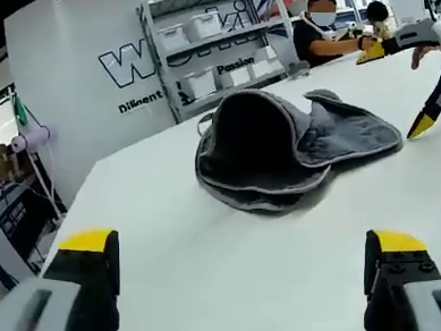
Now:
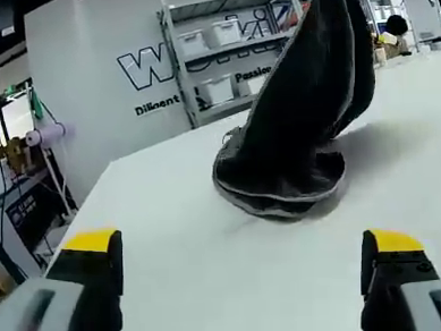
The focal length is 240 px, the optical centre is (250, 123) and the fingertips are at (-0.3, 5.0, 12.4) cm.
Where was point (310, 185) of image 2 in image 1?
[296, 177]
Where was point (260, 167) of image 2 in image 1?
[241, 161]
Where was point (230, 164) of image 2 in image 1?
[210, 160]
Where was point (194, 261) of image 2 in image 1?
[183, 259]
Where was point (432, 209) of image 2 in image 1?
[425, 199]
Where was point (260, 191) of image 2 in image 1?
[244, 184]
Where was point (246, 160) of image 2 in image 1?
[225, 155]
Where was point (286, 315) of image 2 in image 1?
[280, 313]
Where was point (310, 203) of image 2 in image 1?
[297, 195]
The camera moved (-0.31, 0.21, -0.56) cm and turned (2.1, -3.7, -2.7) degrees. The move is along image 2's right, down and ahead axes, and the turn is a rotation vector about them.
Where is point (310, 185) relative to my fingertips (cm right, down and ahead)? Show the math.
Same point in image 1: (296, 177)
Lens distortion: small
Corrected for the turn = (296, 177) rotated by (-2.1, 3.7, 2.7) degrees = (310, 190)
Disparity in y = 190 - 185 = 5 px, too small to triangulate
Estimated depth ≈ 29.6 cm
Right of the camera ≈ 7.9 cm
Down from the camera ≈ 8.1 cm
From the fingertips = (right, down, depth) - fingertips = (7.9, 8.1, 29.6) - (-0.3, 5.0, 12.4) = (8.2, 3.1, 17.2) cm
Between the fingers? no
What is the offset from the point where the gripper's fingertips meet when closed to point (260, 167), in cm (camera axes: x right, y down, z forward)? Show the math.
Same point in image 1: (241, 161)
Lens distortion: small
Corrected for the turn = (241, 161) rotated by (-2.1, 3.7, 2.7) degrees = (254, 170)
Disparity in x = 254 - 260 = -6 px, too small to triangulate
Estimated depth ≈ 37.0 cm
Right of the camera = (x - centre x) × depth / focal length = (260 - 250) × 37.0 / 240 = 1.5 cm
Down from the camera = (y - centre y) × depth / focal length = (167 - 123) × 37.0 / 240 = 6.8 cm
From the fingertips = (right, down, depth) - fingertips = (1.5, 6.8, 37.0) - (-0.3, 5.0, 12.4) = (1.8, 1.8, 24.6) cm
Between the fingers? no
